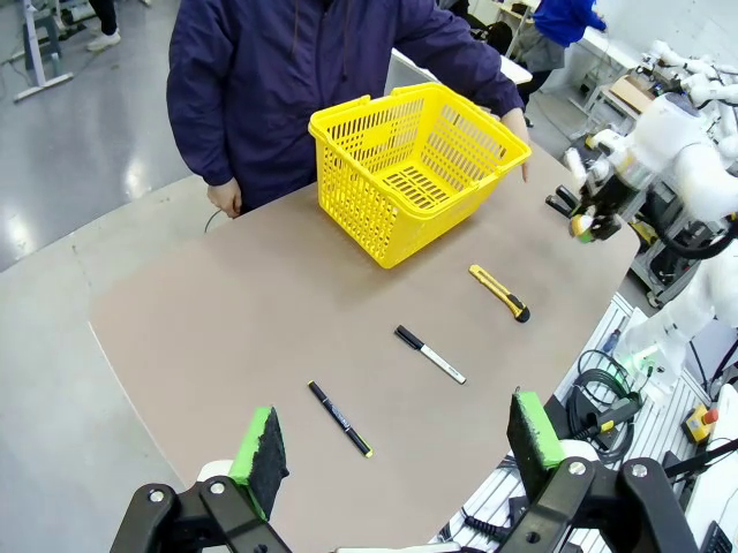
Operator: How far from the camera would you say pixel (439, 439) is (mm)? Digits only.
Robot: 576
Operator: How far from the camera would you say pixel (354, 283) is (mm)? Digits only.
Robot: 696
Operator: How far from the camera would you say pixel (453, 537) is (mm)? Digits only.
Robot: 618
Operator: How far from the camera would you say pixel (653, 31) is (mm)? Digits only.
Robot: 2753
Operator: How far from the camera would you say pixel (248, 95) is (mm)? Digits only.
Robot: 649
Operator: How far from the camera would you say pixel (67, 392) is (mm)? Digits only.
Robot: 1209
